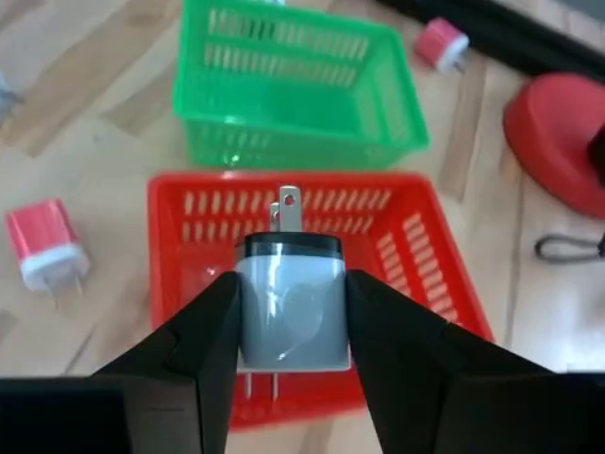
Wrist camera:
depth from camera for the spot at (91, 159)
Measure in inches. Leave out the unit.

9.5

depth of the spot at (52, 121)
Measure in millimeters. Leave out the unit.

245

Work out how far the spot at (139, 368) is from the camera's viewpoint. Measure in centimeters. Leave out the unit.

5.9

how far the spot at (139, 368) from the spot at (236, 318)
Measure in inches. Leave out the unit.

1.3

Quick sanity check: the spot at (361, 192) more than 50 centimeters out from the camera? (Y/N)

N

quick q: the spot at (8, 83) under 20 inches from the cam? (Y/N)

Y

